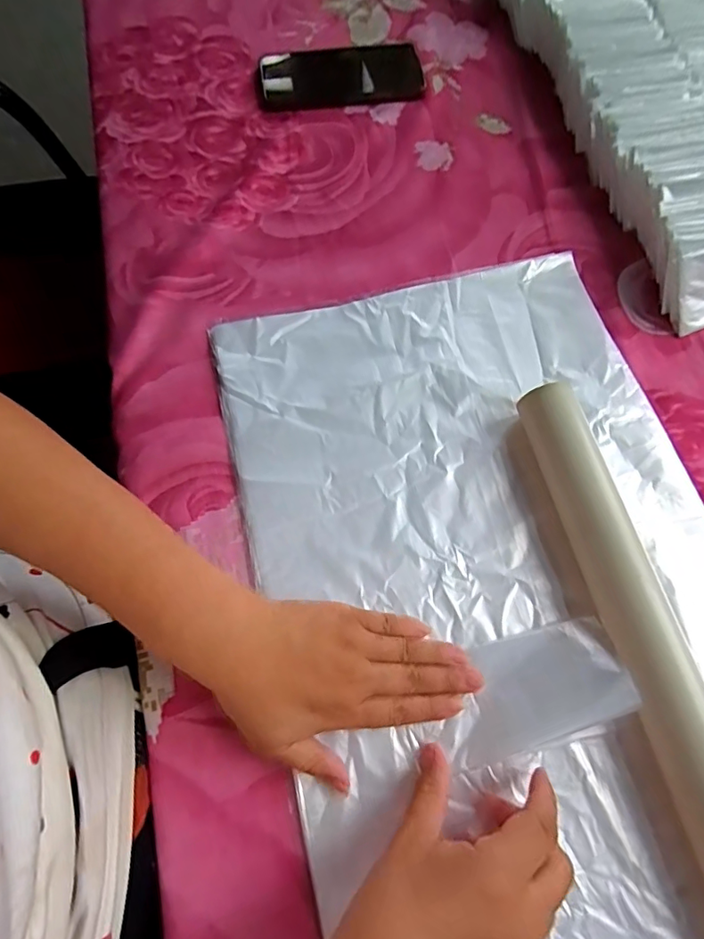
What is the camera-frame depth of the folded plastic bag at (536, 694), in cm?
29.3
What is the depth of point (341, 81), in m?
0.50
